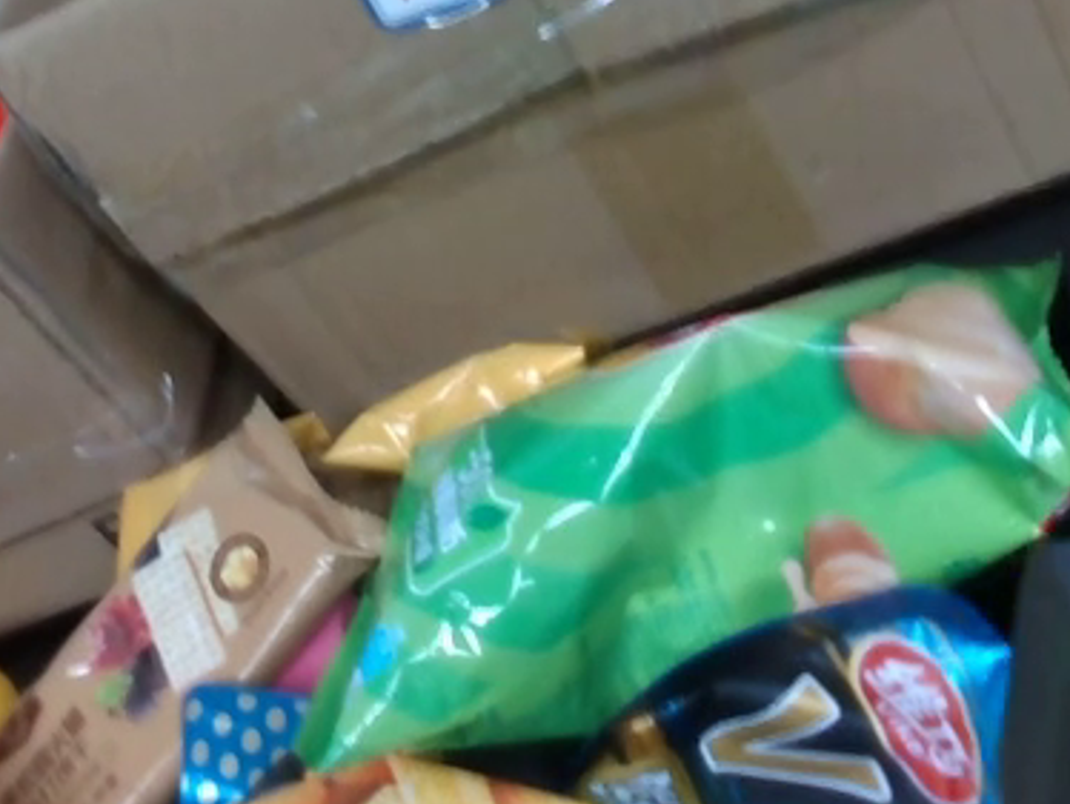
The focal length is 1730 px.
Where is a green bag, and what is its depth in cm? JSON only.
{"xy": [851, 439], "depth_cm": 36.9}
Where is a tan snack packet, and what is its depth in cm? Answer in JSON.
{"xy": [256, 553], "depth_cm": 45.9}
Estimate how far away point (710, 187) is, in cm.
49.0
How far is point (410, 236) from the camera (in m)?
0.51
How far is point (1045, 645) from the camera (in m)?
0.11
